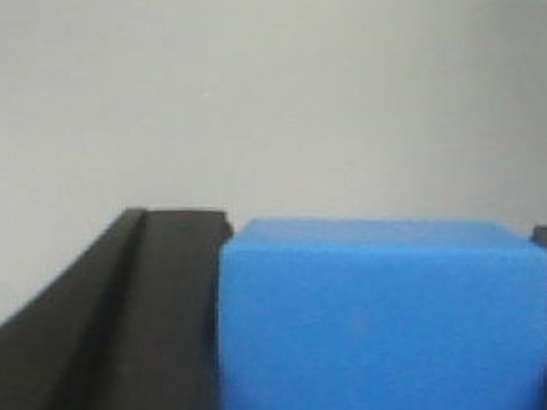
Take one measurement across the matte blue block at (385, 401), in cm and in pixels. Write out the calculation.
True size ≈ 3.4 cm
Edge pixels: (222, 400), (541, 403)
Apparent size = √((541 - 222)² + (403 - 400)²) = 319 px
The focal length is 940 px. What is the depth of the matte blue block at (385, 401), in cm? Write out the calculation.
Distance from the camera = focal length · true size / apparent size = 940 · 3.4 / 319 = 10.0 cm
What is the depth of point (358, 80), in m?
1.481
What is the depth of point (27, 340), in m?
0.089
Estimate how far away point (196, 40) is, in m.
1.510
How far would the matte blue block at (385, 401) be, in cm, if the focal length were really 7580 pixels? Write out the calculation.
Distance from the camera = focal length · true size / apparent size = 7580 · 3.4 / 319 = 80.8 cm
